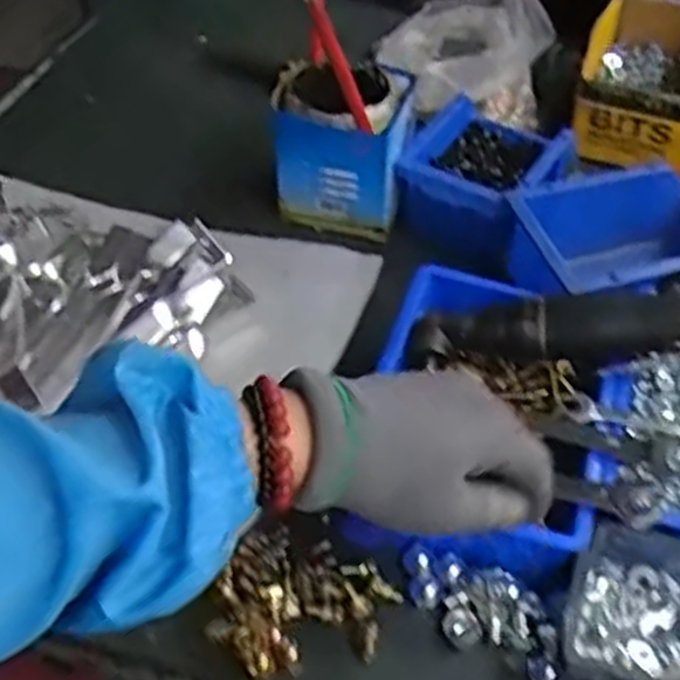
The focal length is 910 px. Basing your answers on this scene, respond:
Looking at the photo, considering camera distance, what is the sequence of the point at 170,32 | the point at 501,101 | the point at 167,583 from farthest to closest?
1. the point at 170,32
2. the point at 501,101
3. the point at 167,583

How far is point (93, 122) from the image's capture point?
0.919 m

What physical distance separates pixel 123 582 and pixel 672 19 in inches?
31.64

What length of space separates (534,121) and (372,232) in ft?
0.786

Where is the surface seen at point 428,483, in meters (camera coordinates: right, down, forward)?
(0.039, 0.063, 0.390)

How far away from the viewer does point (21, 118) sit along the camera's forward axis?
878mm

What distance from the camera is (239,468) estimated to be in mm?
363

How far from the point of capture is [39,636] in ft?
1.202

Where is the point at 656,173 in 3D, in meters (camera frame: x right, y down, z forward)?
(0.247, -0.130, 0.701)

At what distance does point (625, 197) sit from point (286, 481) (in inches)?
17.60

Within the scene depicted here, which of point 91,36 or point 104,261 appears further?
point 91,36

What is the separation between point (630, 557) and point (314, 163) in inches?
15.16

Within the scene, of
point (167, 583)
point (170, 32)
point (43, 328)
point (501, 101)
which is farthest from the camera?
point (170, 32)

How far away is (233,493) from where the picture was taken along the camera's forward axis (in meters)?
0.360

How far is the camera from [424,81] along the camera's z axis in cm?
80.6

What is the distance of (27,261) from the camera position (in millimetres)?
688

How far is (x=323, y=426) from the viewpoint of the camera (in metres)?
0.373

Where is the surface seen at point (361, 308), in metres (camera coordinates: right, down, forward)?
(0.016, -0.024, 0.694)

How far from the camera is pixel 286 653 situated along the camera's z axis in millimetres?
494

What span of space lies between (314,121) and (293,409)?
1.253 ft

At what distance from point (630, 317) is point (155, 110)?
559 millimetres

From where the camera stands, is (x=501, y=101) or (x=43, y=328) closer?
(x=43, y=328)

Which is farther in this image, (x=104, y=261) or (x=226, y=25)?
(x=226, y=25)
